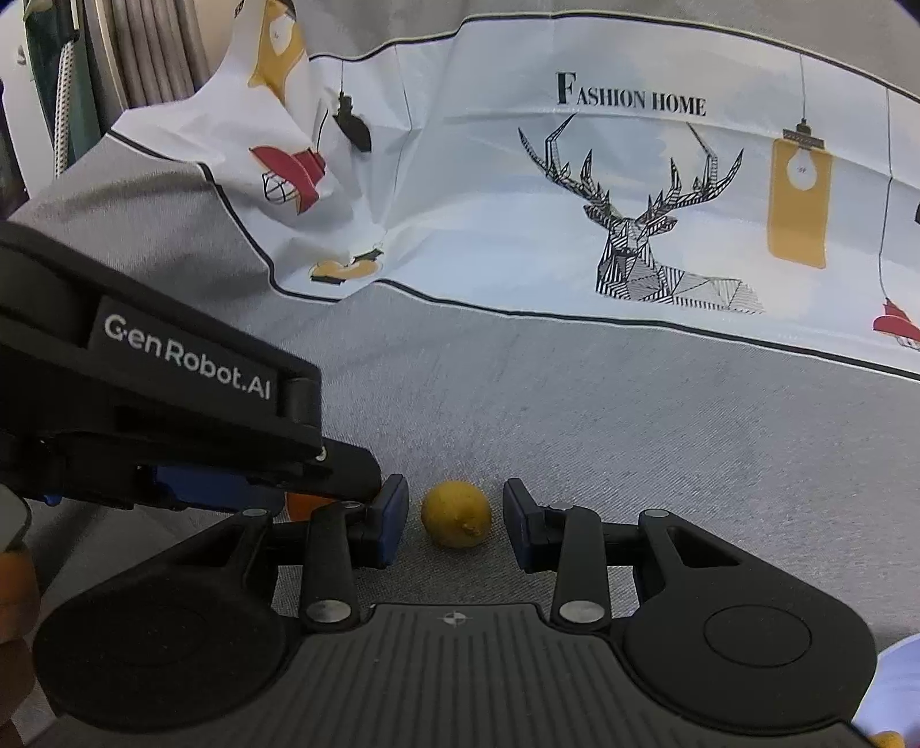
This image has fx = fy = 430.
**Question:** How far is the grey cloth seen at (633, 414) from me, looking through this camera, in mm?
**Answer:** 200 millimeters.

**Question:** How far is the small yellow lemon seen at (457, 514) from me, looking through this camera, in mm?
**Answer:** 154 millimeters.

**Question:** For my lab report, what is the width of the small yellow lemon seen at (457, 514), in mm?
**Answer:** 28 millimeters.

